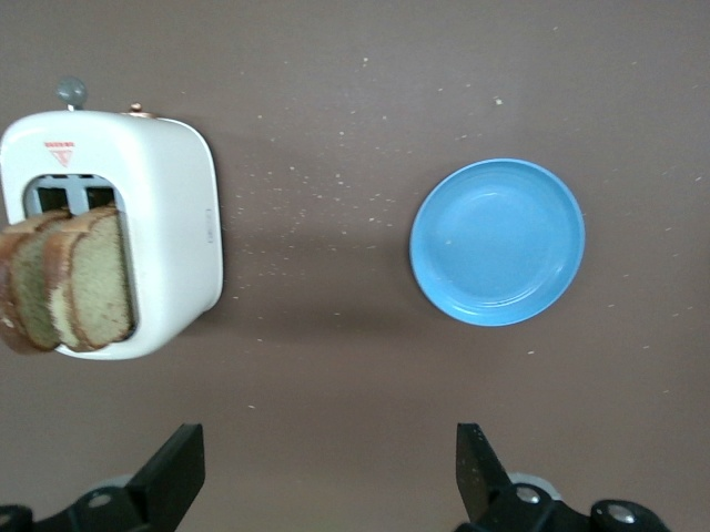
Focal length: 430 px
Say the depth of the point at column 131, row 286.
376 mm.

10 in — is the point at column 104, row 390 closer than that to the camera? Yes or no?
No.

